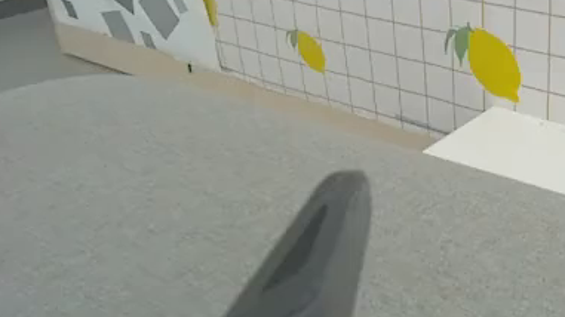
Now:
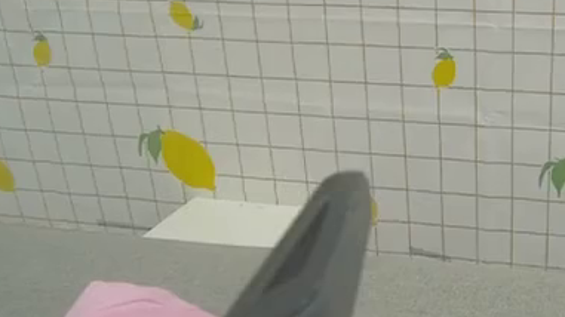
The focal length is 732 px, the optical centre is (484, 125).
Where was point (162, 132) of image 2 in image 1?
[471, 30]
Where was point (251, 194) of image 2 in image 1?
[555, 113]
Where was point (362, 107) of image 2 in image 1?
out of view
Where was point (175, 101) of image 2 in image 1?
out of view
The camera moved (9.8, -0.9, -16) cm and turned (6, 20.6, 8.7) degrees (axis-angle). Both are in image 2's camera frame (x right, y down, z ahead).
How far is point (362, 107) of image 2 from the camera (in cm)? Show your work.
In image 1: out of view, so can't triangulate
Depth ≈ 97.1 cm
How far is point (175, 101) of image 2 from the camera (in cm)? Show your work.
In image 1: out of view, so can't triangulate
Depth ≈ 102.3 cm
